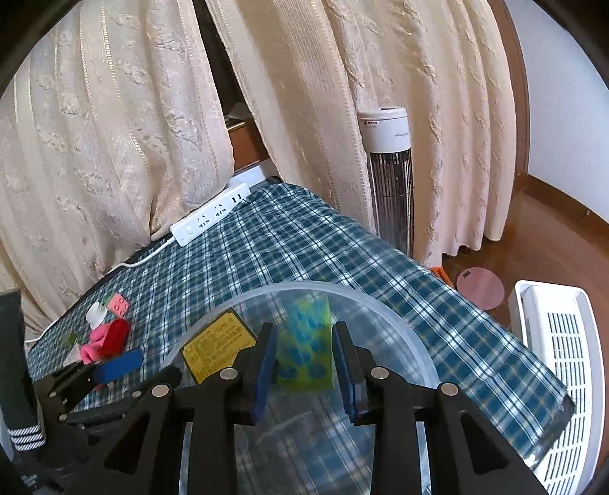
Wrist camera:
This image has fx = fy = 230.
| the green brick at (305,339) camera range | 11.5cm |
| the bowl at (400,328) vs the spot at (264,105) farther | the spot at (264,105) |
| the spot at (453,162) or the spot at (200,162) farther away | the spot at (453,162) |
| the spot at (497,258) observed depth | 102.0cm |
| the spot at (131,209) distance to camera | 38.4cm |
